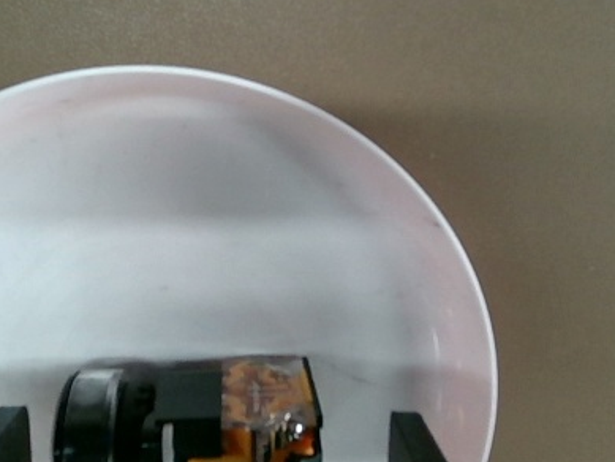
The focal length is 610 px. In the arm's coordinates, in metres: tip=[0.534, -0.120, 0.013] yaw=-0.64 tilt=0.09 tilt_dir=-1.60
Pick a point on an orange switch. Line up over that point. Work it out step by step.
Orange switch: pixel (196, 442)
Spot straight below the gripper: (214, 426)
Error right in the image ≈ -0.005 m
Error up in the image ≈ 0.006 m (as if seen from straight overhead; perspective puts the point's pixel below the landing spot)
Image right, in the arm's axes = (cos(yaw), sin(yaw)) = (cos(-0.64), sin(-0.64)) = (0.802, -0.597)
Image up, in the arm's axes = (-sin(yaw), cos(yaw)) = (0.597, 0.802)
Move = error right × image right + error up × image up = -0.005 × (0.802, -0.597) + 0.006 × (0.597, 0.802) = (0.000, 0.008) m
Target = tip + move = (0.534, -0.120) + (0.000, 0.008) = (0.534, -0.112) m
Length of the move = √(0.000² + 0.008²) = 0.008 m
Lined up to begin with (within 0.02 m)? 0.008 < 0.02, so yes
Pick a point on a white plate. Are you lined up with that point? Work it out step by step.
White plate: pixel (143, 83)
Spot straight below the gripper: (214, 426)
Error right in the image ≈ -0.015 m
Error up in the image ≈ 0.091 m
Image right, in the arm's axes = (cos(yaw), sin(yaw)) = (cos(-0.64), sin(-0.64)) = (0.802, -0.597)
Image up, in the arm's axes = (-sin(yaw), cos(yaw)) = (0.597, 0.802)
Move = error right × image right + error up × image up = -0.015 × (0.802, -0.597) + 0.091 × (0.597, 0.802) = (0.042, 0.082) m
Target = tip + move = (0.534, -0.120) + (0.042, 0.082) = (0.576, -0.038) m
Length of the move = √(0.042² + 0.082²) = 0.092 m
Lined up (within 0.02 m)? 0.092 ≥ 0.02, so no
